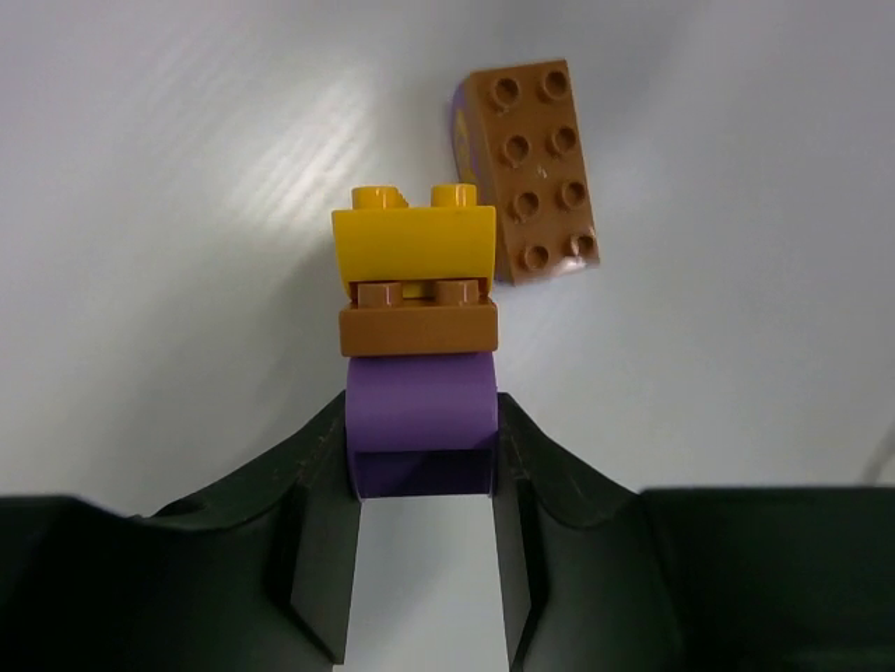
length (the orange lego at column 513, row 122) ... 6.1 centimetres.
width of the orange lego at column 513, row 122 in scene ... 3.5 centimetres.
